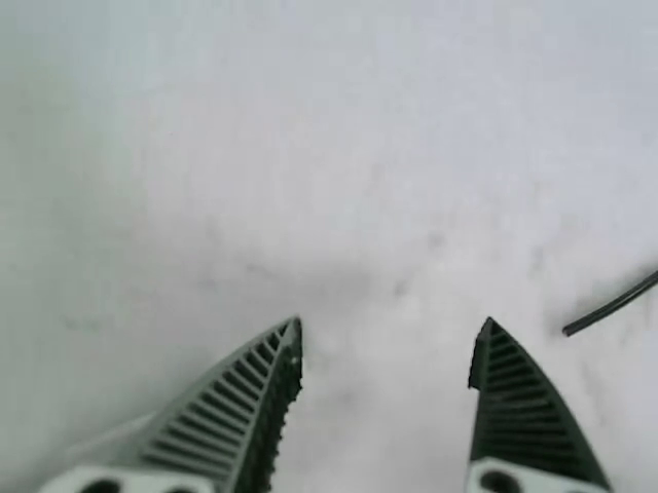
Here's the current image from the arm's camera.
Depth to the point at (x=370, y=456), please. 14.4 centimetres
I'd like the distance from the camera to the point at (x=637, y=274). 15.7 centimetres
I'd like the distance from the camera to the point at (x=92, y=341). 14.3 centimetres
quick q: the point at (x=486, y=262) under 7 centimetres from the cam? no
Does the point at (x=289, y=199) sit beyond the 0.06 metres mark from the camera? yes
